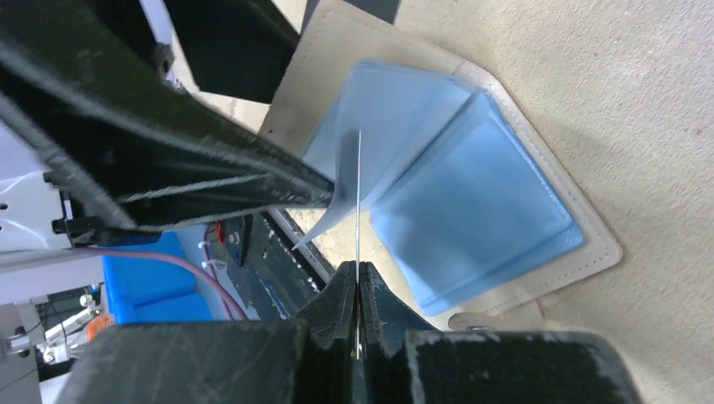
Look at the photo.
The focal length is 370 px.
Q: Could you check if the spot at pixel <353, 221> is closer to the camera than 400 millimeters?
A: Yes.
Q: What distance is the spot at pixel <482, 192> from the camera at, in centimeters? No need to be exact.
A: 16 centimeters.
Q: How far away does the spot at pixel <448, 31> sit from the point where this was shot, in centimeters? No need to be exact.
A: 17 centimeters.
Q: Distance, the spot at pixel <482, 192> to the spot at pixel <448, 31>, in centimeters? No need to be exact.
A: 7 centimeters.
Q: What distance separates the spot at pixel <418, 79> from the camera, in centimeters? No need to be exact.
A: 13 centimeters.
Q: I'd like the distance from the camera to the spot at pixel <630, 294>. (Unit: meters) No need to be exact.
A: 0.12 meters.
